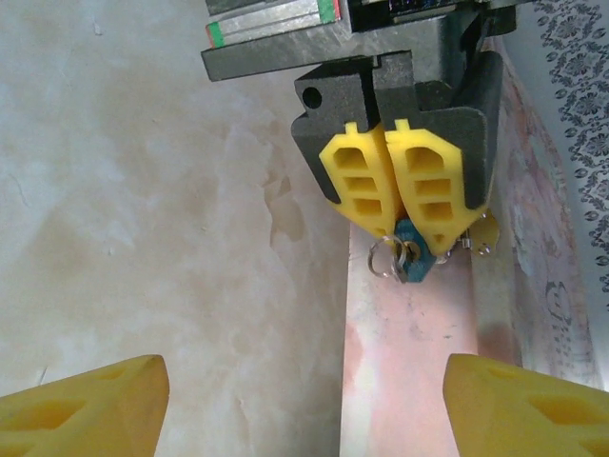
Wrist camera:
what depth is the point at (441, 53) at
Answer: approximately 3.2 inches
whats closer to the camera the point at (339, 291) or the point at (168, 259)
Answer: the point at (168, 259)
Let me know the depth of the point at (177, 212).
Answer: approximately 7.1 inches
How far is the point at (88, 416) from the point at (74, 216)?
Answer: approximately 4.4 inches
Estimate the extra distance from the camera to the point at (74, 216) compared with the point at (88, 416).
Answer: approximately 3.5 inches
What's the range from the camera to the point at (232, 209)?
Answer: approximately 7.9 inches
